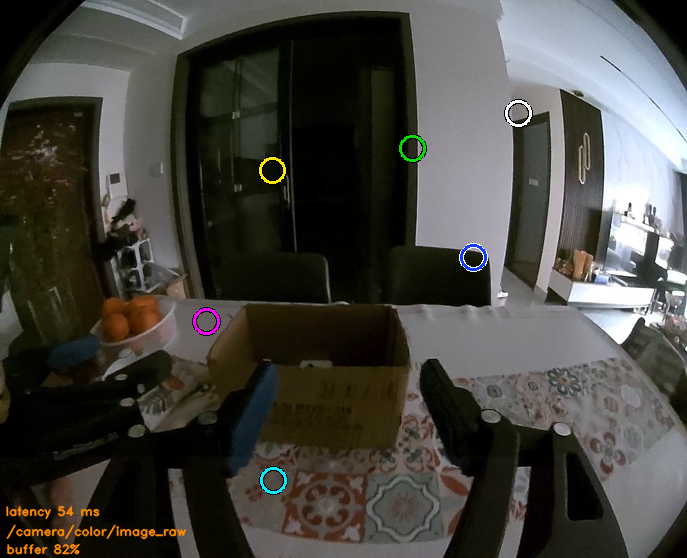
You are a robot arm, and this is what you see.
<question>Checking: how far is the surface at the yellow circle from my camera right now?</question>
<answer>1436 mm.</answer>
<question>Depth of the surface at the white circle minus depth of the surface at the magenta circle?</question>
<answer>1589 mm.</answer>
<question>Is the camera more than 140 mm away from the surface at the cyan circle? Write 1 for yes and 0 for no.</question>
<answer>1</answer>
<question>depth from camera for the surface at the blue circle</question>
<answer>829 mm.</answer>
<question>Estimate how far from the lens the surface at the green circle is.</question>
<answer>1225 mm.</answer>
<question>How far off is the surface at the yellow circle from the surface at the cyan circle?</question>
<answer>1574 mm.</answer>
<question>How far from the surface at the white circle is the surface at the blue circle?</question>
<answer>3118 mm.</answer>
